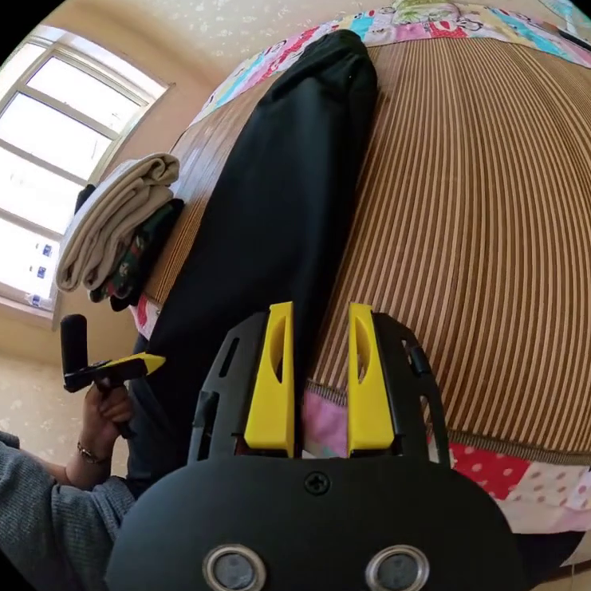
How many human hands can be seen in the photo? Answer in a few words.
Just one hand

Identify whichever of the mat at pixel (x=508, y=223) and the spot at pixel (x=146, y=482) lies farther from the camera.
the spot at pixel (x=146, y=482)

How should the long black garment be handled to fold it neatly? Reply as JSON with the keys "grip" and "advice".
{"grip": "pinch the fabric gently at the edges", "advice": "smooth it flat first, then lift one end and lay it over the other without dragging"}

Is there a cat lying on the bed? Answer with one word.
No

